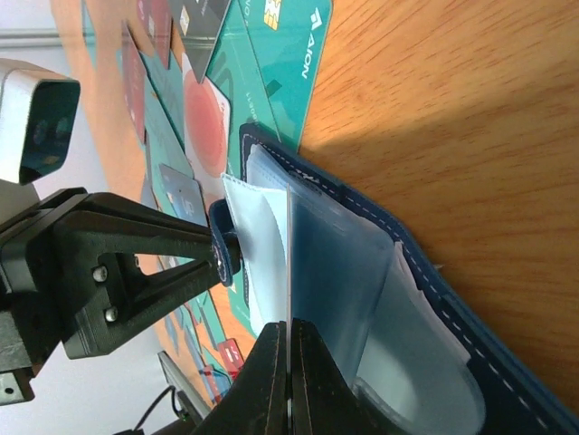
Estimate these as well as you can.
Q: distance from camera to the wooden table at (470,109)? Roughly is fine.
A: 67 millimetres
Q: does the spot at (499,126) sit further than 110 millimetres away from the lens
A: Nope
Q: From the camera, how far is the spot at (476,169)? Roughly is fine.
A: 70 millimetres
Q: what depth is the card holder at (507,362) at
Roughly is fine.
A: 70 millimetres
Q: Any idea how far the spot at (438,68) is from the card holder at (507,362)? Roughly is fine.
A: 60 millimetres
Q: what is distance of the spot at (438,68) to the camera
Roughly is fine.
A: 71 millimetres
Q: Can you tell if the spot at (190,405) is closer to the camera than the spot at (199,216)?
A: Nope
